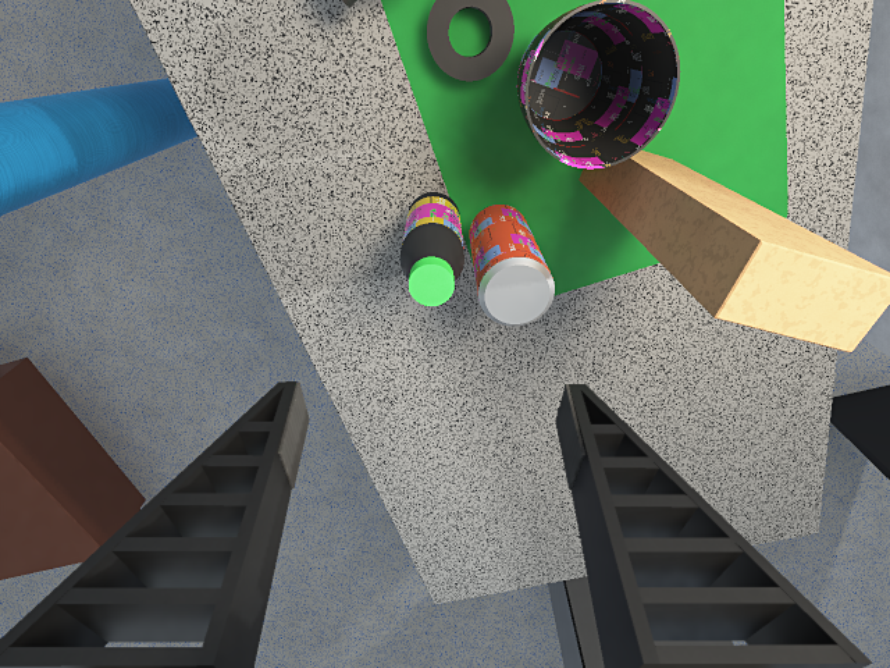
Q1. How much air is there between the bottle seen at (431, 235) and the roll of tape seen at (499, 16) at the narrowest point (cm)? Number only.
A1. 9.1

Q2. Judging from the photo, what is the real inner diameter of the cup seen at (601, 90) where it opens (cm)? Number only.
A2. 8.6

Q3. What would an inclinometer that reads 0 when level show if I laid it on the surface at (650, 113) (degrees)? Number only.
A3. 88

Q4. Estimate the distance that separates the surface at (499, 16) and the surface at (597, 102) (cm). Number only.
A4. 9.7

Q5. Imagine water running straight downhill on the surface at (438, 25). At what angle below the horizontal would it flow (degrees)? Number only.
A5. 0

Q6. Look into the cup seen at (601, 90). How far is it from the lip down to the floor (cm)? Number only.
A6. 11.6

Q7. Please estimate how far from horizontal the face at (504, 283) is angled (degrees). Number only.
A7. 0

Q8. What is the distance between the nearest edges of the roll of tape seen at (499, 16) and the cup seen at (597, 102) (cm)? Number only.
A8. 1.1

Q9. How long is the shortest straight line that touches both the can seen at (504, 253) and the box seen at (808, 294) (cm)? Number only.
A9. 5.6

